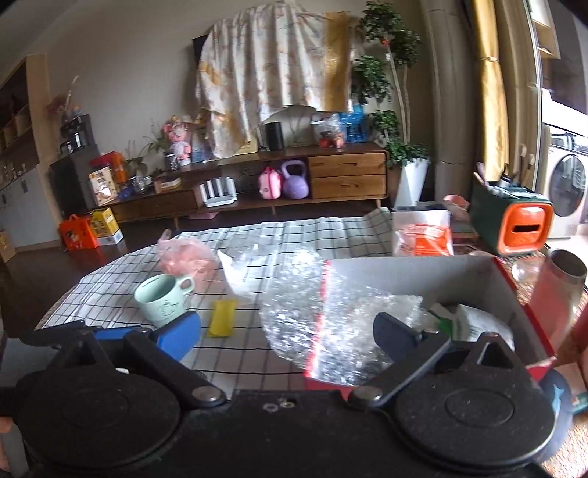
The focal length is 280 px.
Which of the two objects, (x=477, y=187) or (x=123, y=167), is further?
(x=123, y=167)

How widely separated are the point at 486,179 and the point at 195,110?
6.497 ft

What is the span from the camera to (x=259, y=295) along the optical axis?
0.499m

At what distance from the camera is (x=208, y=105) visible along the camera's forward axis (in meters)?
1.637

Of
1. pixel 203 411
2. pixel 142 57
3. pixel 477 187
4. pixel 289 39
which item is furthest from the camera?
pixel 142 57

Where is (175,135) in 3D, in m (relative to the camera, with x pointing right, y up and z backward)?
(-0.875, 0.878, -1.854)

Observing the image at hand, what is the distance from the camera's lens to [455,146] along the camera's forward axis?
1393 mm

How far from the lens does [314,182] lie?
1.709 m

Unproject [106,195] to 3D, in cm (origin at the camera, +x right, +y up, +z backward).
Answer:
(-159.7, 47.4, -196.6)

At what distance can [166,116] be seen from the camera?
6.075 ft

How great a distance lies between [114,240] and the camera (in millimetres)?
1986

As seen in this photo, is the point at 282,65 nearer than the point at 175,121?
Yes

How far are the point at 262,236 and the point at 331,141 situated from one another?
48.94 inches

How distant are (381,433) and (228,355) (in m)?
0.374

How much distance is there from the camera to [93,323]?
46.8cm

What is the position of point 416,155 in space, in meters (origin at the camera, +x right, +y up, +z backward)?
(0.811, 0.603, -1.541)

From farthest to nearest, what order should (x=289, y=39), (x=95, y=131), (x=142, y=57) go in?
(x=95, y=131) → (x=142, y=57) → (x=289, y=39)

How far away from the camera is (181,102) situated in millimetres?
1786

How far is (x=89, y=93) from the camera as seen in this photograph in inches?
68.51

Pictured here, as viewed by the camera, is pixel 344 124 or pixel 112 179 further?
pixel 112 179

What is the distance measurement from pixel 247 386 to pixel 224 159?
71.43 inches

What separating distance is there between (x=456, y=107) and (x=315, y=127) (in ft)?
3.244

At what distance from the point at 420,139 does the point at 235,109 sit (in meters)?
1.292
